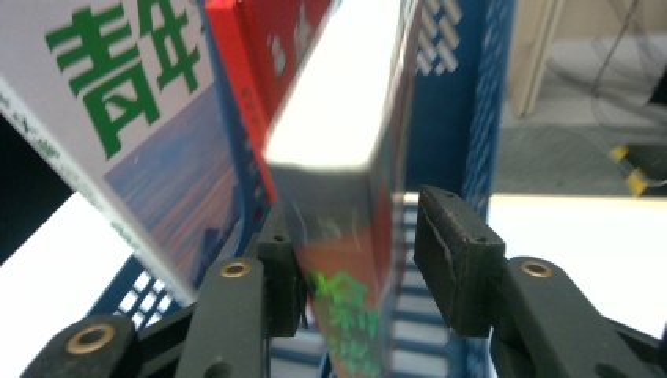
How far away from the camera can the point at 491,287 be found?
7.4 centimetres

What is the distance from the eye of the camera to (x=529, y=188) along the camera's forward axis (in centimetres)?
119.9

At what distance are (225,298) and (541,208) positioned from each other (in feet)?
1.192

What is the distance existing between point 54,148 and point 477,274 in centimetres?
16.0

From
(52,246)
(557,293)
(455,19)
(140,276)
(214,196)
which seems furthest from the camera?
(52,246)

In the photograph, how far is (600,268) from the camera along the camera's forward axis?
28.7 cm

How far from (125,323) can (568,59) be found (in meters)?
2.222

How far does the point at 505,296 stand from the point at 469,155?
0.801 ft

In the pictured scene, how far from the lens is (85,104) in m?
0.143

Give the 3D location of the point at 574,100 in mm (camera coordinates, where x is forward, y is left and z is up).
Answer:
(1514, -1083, 405)

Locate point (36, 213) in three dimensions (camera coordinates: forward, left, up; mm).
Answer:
(1231, 1076, -83)

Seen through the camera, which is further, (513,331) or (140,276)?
(140,276)

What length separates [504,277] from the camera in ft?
0.233

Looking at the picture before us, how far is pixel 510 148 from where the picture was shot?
1.350 metres

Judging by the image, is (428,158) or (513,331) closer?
(513,331)

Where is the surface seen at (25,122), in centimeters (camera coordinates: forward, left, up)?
(12.9, 11.6, 2.6)

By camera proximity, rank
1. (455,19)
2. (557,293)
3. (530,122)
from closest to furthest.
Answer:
(557,293), (455,19), (530,122)

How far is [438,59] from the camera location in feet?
0.915

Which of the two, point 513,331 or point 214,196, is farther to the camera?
point 214,196

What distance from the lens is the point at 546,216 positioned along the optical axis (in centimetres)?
33.4

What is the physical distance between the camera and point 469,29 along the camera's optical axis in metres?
0.256

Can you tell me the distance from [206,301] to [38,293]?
425mm

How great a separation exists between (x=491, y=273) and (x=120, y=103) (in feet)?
0.547
